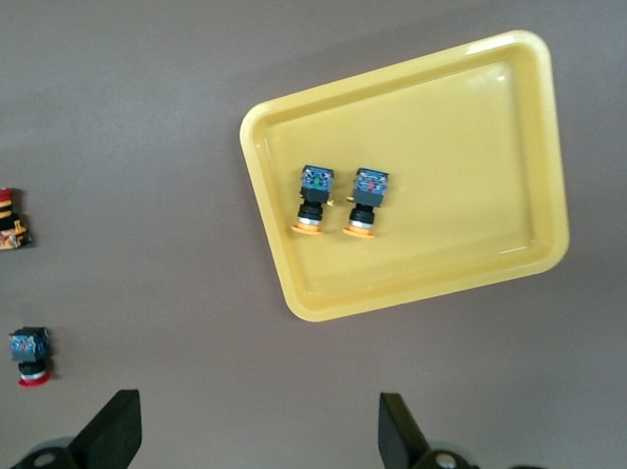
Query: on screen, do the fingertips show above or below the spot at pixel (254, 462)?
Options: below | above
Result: above
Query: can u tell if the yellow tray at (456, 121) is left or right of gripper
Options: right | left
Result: right
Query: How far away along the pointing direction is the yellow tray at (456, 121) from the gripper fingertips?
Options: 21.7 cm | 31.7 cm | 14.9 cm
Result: 31.7 cm
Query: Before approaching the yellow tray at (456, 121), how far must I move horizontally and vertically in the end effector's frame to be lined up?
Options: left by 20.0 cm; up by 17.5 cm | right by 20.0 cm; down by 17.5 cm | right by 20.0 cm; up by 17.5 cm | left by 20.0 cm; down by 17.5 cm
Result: right by 20.0 cm; up by 17.5 cm
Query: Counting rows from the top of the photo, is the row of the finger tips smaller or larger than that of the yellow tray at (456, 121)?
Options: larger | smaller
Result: larger
